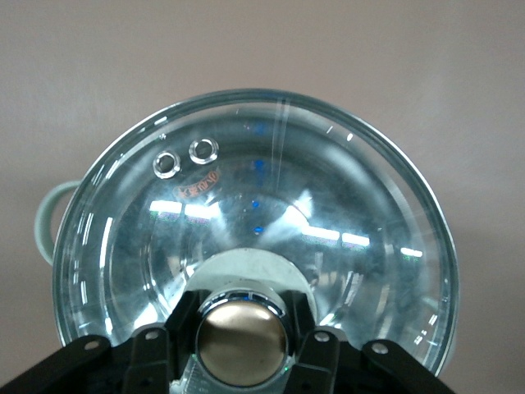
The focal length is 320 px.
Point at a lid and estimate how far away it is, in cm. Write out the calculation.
Pixel: (274, 174)
Edge pixels: (68, 208), (451, 239)
Size in pixels = sqrt((451 - 68)^2 + (239 - 208)^2) = 384 px
Physical size: about 23.4 cm
Distance = focal length * physical size / size in pixels = 320 * 23.4 / 384 = 19.5 cm
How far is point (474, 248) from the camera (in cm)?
34.1
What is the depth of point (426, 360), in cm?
19.5
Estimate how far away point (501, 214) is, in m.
0.34
